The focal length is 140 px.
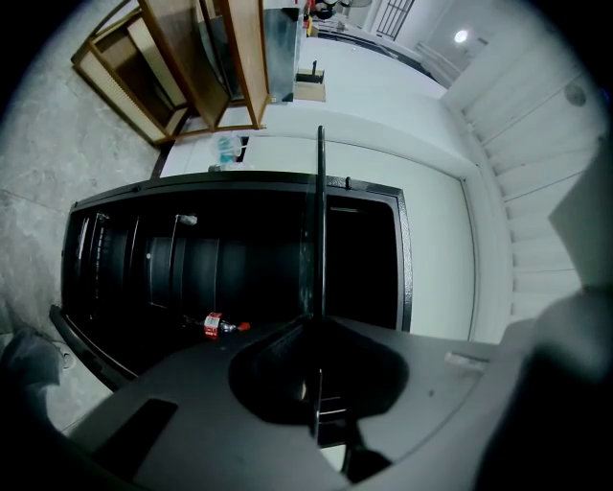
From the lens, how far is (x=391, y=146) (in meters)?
0.86

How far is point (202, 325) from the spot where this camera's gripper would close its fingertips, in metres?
0.30

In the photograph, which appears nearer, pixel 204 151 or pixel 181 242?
pixel 181 242

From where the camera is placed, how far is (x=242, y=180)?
19.5cm

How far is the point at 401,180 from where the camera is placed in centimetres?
90.0

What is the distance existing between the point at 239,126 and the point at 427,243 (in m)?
1.32

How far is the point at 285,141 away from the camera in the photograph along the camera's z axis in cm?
83.3

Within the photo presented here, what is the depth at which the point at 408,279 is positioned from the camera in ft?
0.66

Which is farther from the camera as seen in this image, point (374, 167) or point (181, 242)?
point (374, 167)

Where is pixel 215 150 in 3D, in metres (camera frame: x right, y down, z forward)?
(-0.503, -0.511, 0.620)

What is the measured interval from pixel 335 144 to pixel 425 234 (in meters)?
0.90

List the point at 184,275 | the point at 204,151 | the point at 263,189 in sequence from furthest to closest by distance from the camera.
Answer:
the point at 204,151 > the point at 184,275 > the point at 263,189

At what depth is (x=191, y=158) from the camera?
22.19 inches

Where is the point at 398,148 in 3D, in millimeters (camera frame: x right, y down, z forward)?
(681, -722, 859)

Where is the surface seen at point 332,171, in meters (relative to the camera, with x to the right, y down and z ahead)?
(0.155, -0.459, 0.840)

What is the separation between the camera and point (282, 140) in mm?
831

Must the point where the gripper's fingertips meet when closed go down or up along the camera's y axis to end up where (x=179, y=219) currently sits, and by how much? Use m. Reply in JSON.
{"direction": "up", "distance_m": 0.108}

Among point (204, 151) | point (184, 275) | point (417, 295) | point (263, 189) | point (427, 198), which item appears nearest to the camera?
point (263, 189)

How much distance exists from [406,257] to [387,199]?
101 mm

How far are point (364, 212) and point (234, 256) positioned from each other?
1.353 feet

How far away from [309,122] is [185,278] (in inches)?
40.64

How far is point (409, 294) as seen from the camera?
0.20 m

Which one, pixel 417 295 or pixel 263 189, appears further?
pixel 417 295

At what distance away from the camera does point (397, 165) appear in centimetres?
91.6

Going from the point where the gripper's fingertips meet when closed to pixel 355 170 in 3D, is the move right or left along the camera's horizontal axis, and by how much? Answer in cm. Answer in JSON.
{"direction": "right", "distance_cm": 30.5}

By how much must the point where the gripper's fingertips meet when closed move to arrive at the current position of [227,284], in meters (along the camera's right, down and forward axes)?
(-0.272, 0.078, 0.320)

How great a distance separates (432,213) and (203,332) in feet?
4.67
